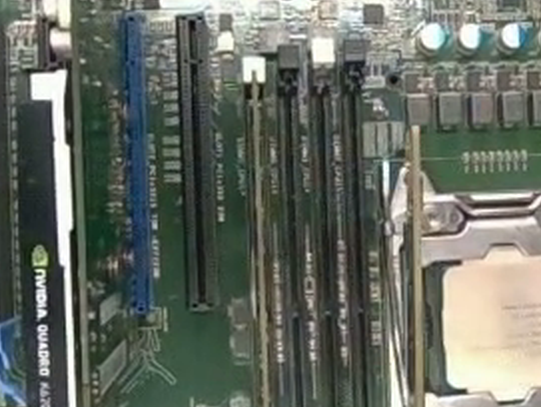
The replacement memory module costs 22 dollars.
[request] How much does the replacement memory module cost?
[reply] 22 dollars
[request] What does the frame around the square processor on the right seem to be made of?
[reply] Silvery metal
[request] whether the black graphics card seen at (52, 280) is farther from the viewer than pixel (490, 316)
[reply] no
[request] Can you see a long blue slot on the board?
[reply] Yes, there is one.
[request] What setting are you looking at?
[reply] You are looking at the inside of a computer, at its green motherboard.
[request] Where along the depth axis is pixel (386, 316), counting from the camera? Use a full sentence.
[reply] By my estimate, pixel (386, 316) is 9.9 inches from the camera.
